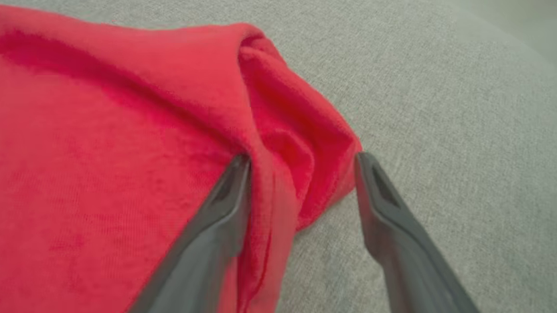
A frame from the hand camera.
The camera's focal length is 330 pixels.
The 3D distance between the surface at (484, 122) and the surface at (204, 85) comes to 20.6 cm.
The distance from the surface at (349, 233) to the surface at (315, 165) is 3.6 cm.
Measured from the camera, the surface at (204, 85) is 11.1 cm away.
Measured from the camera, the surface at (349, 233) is 15.0 cm away.
